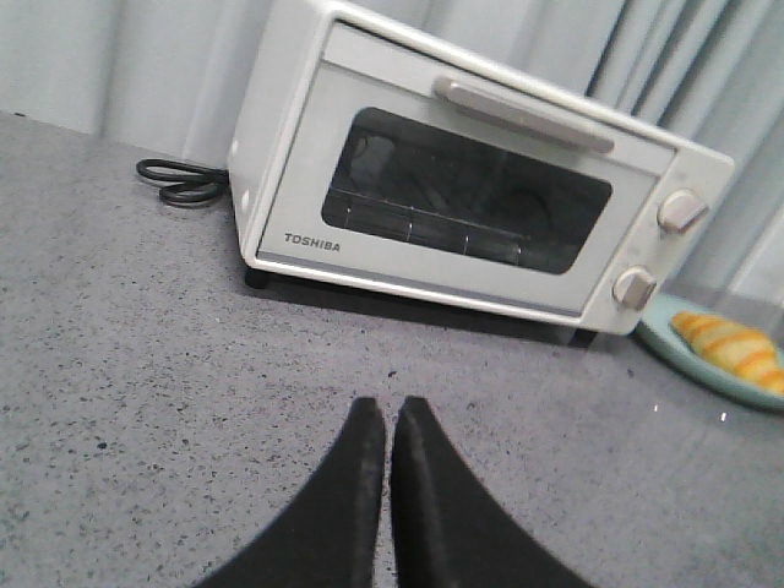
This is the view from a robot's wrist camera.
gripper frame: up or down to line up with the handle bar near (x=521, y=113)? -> up
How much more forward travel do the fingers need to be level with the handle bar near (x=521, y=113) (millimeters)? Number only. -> 299
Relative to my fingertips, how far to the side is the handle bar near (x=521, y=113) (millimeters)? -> right: 87
